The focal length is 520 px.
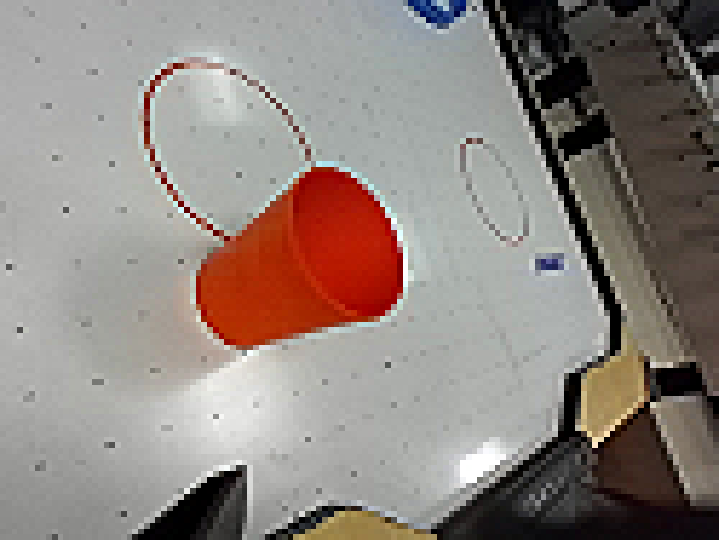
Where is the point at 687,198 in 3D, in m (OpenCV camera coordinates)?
(1.066, -0.235, 1.786)

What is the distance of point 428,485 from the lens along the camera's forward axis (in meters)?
0.330

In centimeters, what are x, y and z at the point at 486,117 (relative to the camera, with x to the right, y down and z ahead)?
(14.4, -17.6, 61.2)

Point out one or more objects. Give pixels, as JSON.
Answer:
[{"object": "red ring", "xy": [215, 146]}]

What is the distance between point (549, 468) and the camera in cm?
39.3

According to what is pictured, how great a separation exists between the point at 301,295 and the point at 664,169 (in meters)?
1.962

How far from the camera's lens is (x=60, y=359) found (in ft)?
0.651

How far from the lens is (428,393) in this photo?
1.190 ft

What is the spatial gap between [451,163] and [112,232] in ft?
1.155

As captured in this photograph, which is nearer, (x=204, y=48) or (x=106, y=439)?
(x=106, y=439)

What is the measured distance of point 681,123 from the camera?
1809 millimetres

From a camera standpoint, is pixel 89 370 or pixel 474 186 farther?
pixel 474 186

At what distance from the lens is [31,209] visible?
21.0 cm

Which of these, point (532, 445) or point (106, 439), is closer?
point (106, 439)

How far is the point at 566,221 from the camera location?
68.7 centimetres

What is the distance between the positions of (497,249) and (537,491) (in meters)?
0.228

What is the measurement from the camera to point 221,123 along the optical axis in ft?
1.004

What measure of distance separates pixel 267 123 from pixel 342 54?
134mm
